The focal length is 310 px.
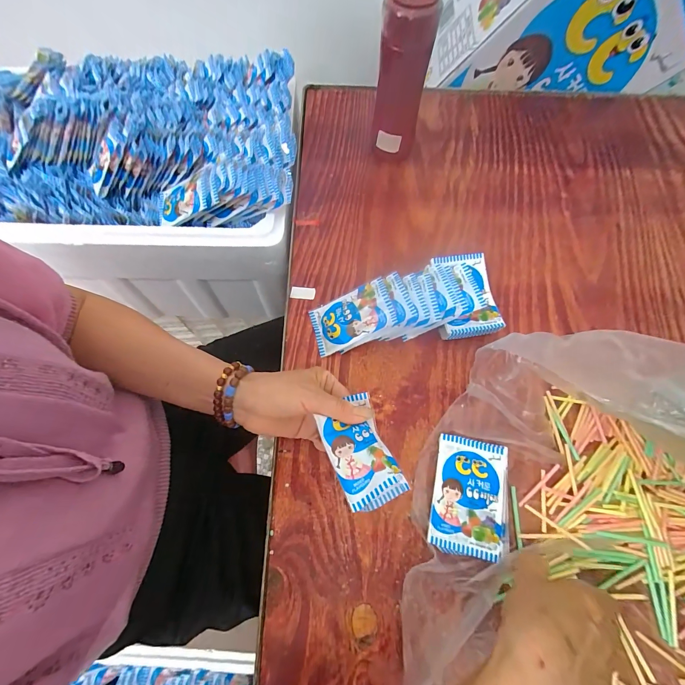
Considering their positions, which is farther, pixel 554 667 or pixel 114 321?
pixel 114 321

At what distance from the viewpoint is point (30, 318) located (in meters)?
0.230

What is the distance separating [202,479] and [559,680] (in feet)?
1.493

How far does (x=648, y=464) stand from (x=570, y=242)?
0.297 meters

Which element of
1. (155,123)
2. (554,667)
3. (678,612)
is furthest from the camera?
(155,123)

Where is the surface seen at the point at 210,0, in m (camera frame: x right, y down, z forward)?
(-0.172, -0.443, 0.408)

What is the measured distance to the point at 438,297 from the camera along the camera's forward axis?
37.5cm

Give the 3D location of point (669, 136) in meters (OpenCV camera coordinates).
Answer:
(0.549, -0.345, 0.528)

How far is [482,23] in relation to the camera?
537mm

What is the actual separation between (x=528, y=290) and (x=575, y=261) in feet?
0.311

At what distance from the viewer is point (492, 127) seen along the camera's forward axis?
1.792ft

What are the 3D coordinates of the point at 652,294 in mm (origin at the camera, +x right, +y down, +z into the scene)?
(432, -67, 438)

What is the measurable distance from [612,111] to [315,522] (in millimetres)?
823

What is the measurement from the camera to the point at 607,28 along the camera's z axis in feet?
1.643

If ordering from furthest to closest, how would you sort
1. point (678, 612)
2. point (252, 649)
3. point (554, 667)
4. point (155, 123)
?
point (252, 649) > point (155, 123) > point (678, 612) > point (554, 667)

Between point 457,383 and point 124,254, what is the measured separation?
0.492m

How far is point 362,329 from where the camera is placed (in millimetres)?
374

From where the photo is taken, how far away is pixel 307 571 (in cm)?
30.4

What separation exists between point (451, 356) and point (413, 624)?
266 millimetres

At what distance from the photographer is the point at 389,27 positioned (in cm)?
37.1

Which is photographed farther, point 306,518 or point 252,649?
point 252,649

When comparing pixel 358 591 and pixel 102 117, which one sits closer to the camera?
pixel 358 591

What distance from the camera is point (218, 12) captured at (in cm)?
41.5
